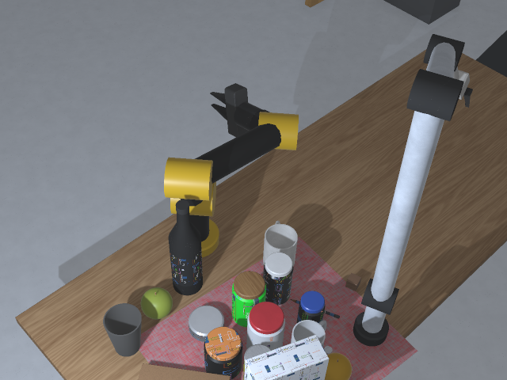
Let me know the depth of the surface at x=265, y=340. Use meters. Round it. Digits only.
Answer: 1.5
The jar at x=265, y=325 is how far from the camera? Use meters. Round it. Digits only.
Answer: 1.5
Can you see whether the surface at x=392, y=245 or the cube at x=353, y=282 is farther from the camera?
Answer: cube at x=353, y=282
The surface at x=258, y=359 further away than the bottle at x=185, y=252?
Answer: no
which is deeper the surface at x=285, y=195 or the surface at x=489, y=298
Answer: surface at x=489, y=298
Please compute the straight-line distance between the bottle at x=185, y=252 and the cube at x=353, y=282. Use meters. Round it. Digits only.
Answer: 0.4
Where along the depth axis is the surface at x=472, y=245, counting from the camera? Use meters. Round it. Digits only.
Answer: 1.9
